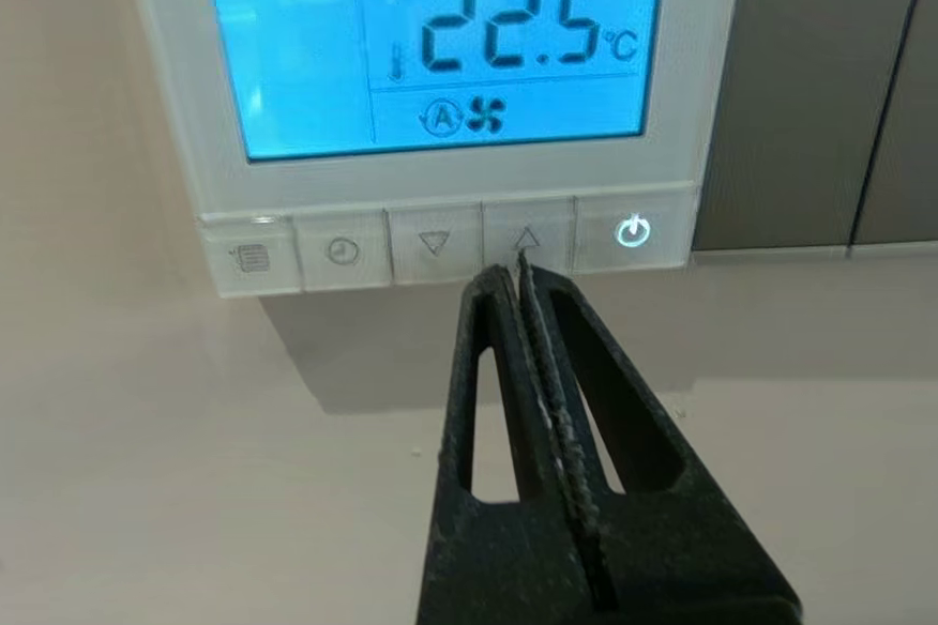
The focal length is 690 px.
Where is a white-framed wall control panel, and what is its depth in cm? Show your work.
Position in the image: (438, 180)
Edges: (171, 117), (712, 117)
Apparent size = 712 − 171 = 541 px
Real size ≈ 8.4 cm
Depth = focal length × real size ÷ apparent size = 690 × 8.4 ÷ 541 = 10.7 cm
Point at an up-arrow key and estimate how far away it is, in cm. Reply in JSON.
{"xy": [528, 237], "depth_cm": 11.8}
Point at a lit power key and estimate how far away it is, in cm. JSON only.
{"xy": [634, 231], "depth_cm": 11.8}
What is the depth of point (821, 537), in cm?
19.1
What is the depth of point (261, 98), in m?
0.105
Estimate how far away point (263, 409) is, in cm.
15.9
